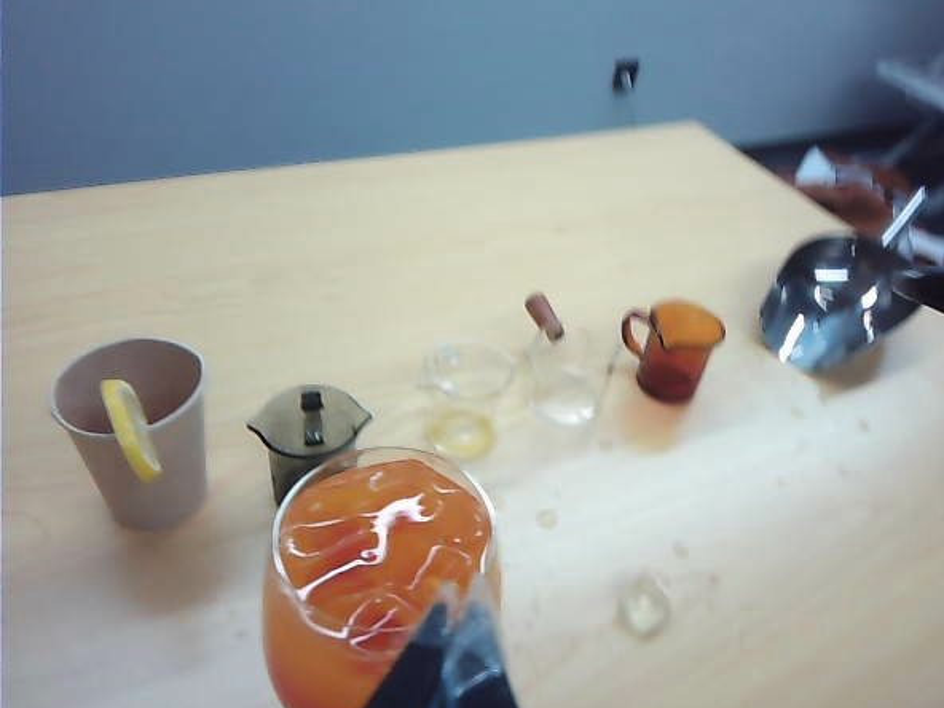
How far must the jaws travel forward to reach the level of the lemon slice?
21.1cm
For the next grasp on the cup @ x=165, y=370, shift left or shift right?
Left
Would moving the gripper 20cm in its pointing direction leave it still before the cup @ x=165, y=370? Write 1 for yes and 0 for no.
1
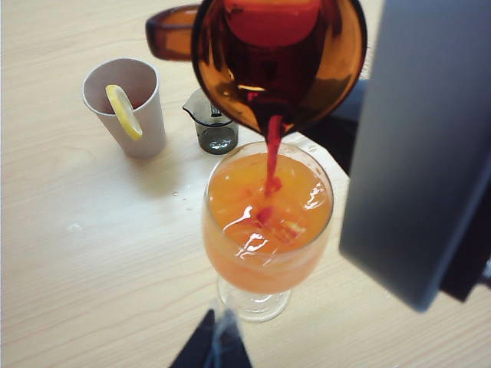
How far must the jaws travel forward to reach the level of the white paper cup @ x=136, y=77?
31.6cm
For the next grasp on the white paper cup, shift left or shift right?
Left
Would moving the gripper 30cm in its pointing direction leave it still before the lemon slice? Write 1 for yes and 0 for no.
0
